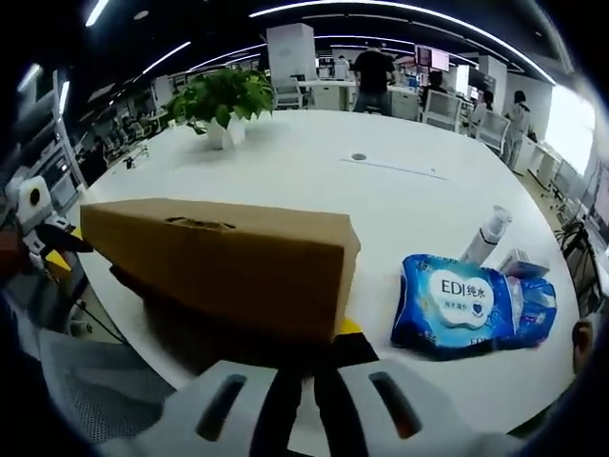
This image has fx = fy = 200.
Tell which is farther away: pixel x=323, y=105 or pixel x=456, y=304. pixel x=323, y=105
Which has more distance from the camera: pixel x=350, y=85 or pixel x=389, y=259? pixel x=350, y=85
whats closer to the camera pixel x=377, y=93 or pixel x=459, y=295 pixel x=459, y=295
In this picture, how far from the camera is pixel x=319, y=109? 2.82 m
